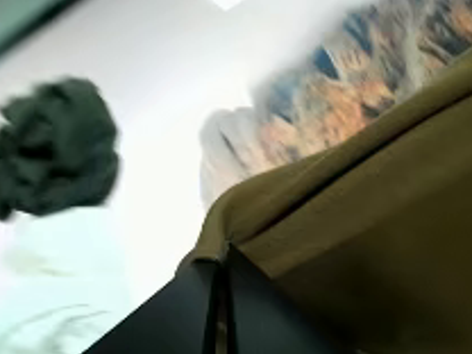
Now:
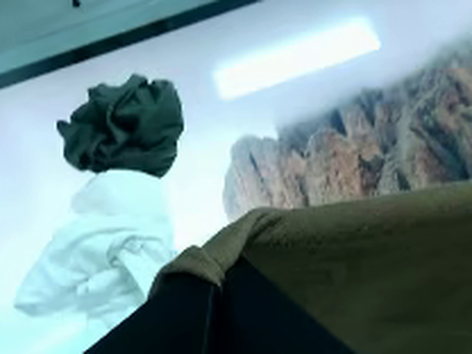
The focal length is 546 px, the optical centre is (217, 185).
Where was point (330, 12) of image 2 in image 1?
out of view
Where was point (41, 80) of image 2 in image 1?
out of view
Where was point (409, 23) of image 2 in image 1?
out of view
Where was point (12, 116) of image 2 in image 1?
out of view
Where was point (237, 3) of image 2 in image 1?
out of view
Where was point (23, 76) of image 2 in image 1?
out of view
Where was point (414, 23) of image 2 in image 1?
out of view
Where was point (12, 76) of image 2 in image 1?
out of view
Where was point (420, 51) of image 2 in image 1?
out of view
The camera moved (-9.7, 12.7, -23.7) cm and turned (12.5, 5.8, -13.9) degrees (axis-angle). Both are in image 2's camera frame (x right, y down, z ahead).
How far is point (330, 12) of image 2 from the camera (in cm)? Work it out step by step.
Match in image 1: out of view, so can't triangulate
Depth ≈ 100.8 cm
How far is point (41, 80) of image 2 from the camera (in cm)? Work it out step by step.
Match in image 1: out of view, so can't triangulate
Depth ≈ 108.3 cm
